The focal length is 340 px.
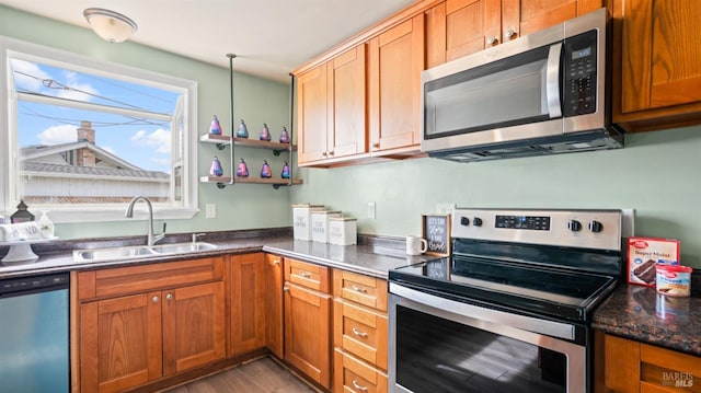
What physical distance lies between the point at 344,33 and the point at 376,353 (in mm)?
2016

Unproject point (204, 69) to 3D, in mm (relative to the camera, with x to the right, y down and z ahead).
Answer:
(-1225, -1065, 2844)

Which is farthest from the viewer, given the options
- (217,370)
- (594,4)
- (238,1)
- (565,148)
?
(217,370)

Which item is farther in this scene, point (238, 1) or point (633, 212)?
point (238, 1)

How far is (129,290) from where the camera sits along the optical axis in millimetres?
1988

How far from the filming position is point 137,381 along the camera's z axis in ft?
6.59

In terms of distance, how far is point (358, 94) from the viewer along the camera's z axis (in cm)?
220

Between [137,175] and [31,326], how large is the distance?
1.25 metres

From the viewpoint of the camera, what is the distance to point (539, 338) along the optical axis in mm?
1088

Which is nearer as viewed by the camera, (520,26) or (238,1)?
(520,26)

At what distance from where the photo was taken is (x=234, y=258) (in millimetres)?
2389

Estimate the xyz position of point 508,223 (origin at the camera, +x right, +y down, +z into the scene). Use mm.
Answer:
(799, 138, 1713)

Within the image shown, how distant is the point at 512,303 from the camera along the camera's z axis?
1152 millimetres

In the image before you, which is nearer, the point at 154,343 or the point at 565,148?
the point at 565,148

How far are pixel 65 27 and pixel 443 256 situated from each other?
2843 mm

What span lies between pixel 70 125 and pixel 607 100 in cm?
312

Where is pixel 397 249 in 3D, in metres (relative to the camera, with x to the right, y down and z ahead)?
(0.32, 0.36, 2.31)

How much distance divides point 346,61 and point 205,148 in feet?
4.64

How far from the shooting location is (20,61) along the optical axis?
218cm

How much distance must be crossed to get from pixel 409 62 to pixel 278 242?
1685 mm

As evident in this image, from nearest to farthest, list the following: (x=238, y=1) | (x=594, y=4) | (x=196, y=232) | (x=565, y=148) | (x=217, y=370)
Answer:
(x=594, y=4)
(x=565, y=148)
(x=238, y=1)
(x=217, y=370)
(x=196, y=232)

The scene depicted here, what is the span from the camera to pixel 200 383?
87.9 inches

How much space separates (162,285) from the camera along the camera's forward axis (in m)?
2.10
